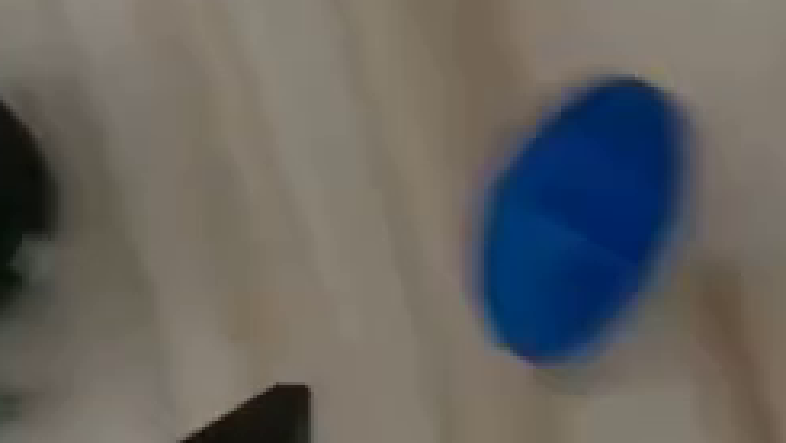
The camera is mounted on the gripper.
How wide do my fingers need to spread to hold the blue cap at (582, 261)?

approx. 3.9 cm

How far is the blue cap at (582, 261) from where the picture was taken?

approx. 21.9 cm

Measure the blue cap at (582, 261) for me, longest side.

approx. 6.5 cm

